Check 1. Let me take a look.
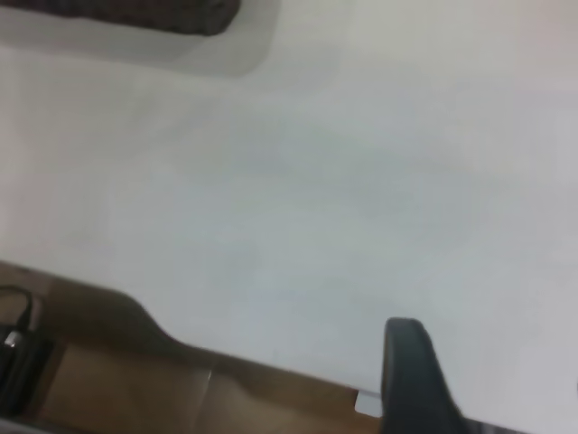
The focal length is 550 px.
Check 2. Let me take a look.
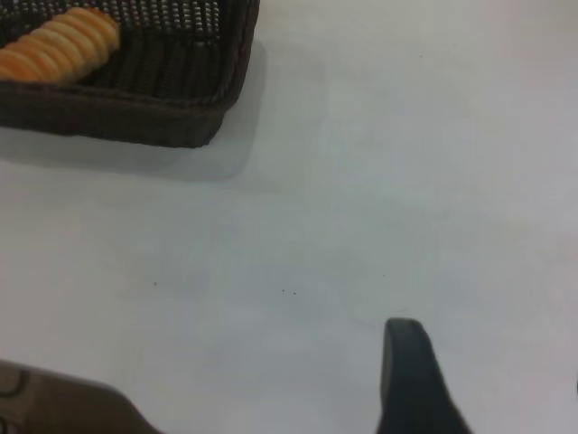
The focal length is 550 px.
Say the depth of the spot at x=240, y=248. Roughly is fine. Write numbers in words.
forty-eight centimetres
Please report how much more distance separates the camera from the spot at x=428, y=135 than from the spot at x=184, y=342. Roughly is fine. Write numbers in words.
twelve centimetres
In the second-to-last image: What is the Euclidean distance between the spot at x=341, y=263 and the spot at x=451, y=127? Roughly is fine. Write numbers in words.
fifteen centimetres
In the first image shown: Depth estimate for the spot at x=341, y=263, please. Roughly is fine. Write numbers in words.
forty-two centimetres
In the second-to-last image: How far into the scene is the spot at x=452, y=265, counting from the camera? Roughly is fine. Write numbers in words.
forty-two centimetres
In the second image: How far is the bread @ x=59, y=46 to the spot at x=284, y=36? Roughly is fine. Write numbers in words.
twenty-four centimetres
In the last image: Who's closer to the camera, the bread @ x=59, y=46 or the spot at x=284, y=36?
the bread @ x=59, y=46
